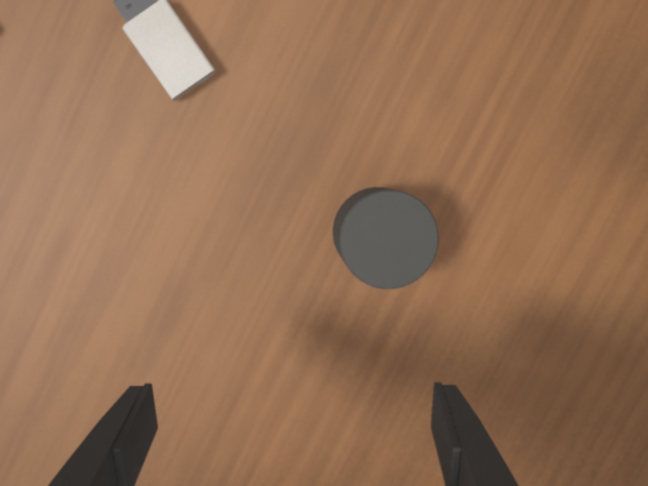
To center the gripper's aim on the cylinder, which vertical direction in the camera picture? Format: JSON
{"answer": "up"}
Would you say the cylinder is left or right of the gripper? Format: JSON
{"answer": "right"}
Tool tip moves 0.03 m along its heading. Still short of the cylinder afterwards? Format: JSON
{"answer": true}
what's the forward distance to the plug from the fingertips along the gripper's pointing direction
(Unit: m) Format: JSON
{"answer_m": 0.091}
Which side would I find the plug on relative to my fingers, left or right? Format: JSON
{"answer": "left"}
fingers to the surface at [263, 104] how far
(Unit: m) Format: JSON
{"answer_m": 0.118}
